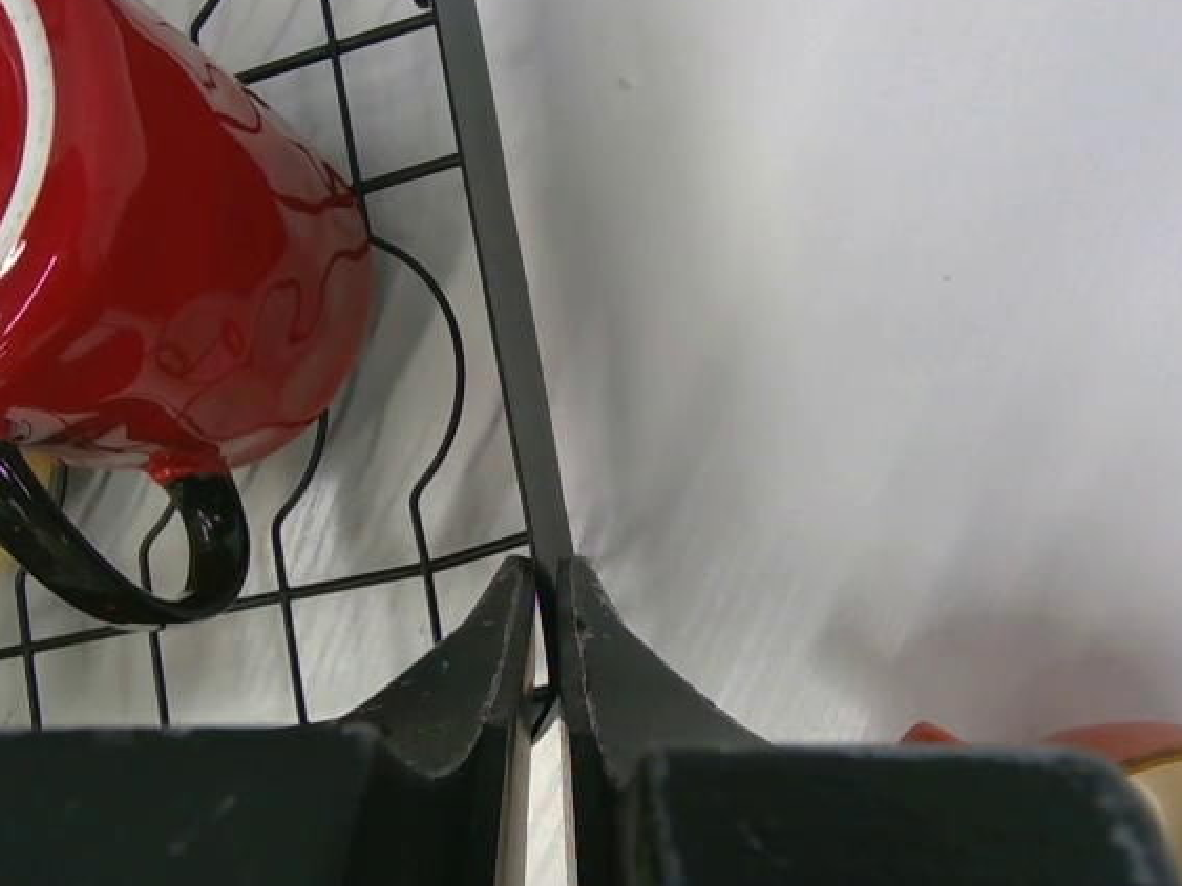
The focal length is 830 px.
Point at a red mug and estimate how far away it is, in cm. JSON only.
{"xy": [137, 271], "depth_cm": 11.9}
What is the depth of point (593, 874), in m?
0.053
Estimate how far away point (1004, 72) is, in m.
0.191
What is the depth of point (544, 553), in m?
0.156
